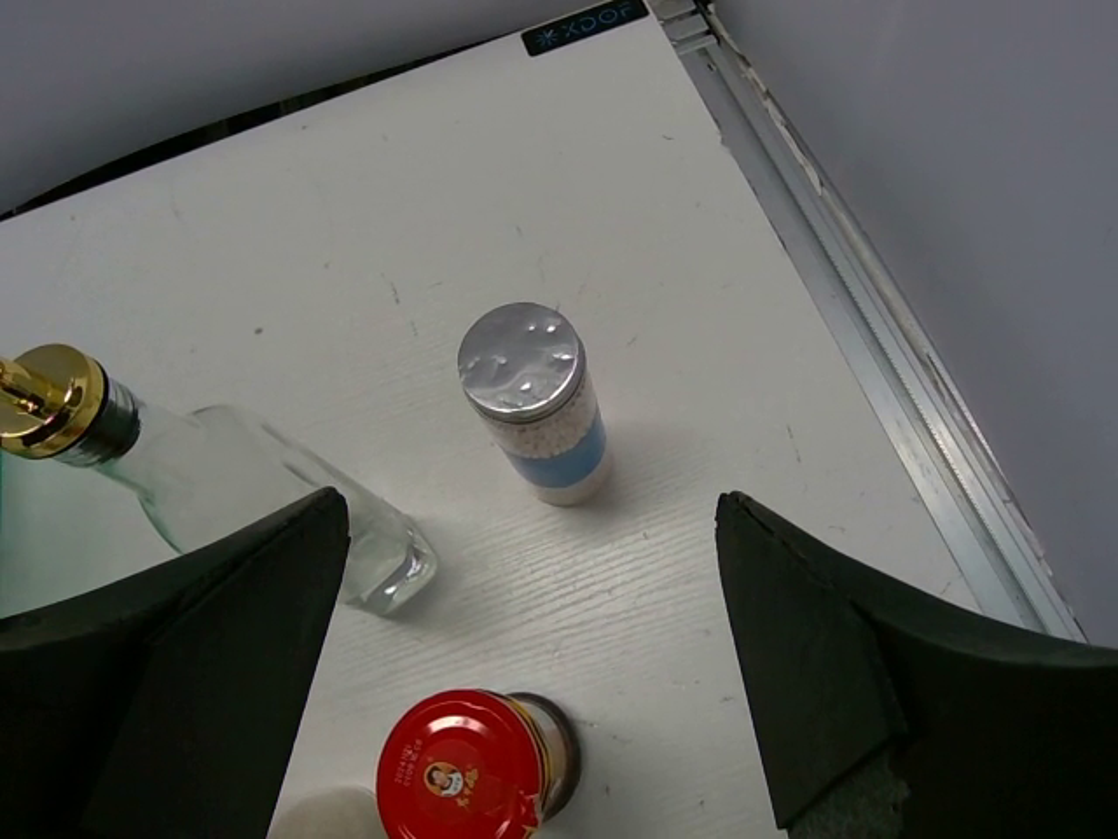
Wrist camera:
Query: Does the blue-labelled white jar seen at (521, 357) have a width larger than 8.4 cm?
Result: no
Query: How far is the red-lidded jar seen at (479, 764) from the blue-labelled white jar seen at (521, 357)?
Result: roughly 16.8 cm
